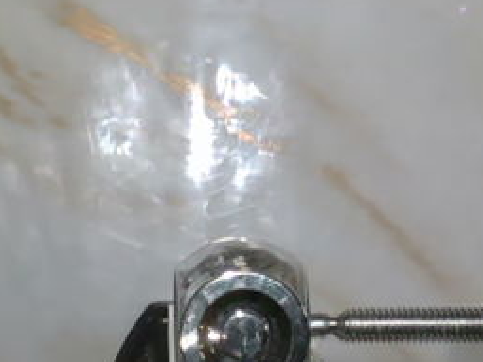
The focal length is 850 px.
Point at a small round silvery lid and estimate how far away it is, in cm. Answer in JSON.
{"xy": [243, 334], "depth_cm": 35.5}
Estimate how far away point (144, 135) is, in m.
0.42
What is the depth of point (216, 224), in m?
0.42
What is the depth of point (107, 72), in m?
0.42
